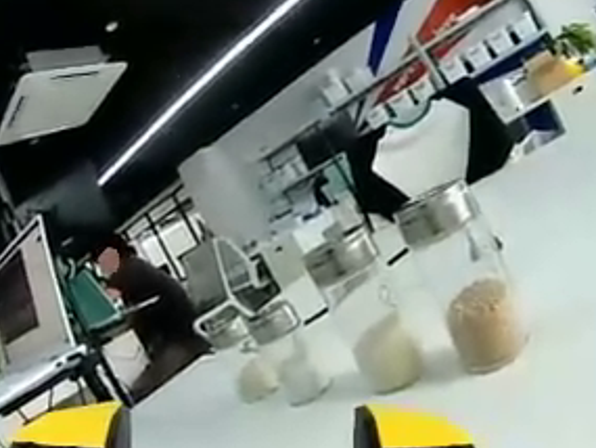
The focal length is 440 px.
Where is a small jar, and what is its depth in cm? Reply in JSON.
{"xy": [346, 269], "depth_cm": 30.0}
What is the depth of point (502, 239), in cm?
46.8
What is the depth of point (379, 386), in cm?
30.3
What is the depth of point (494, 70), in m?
4.016
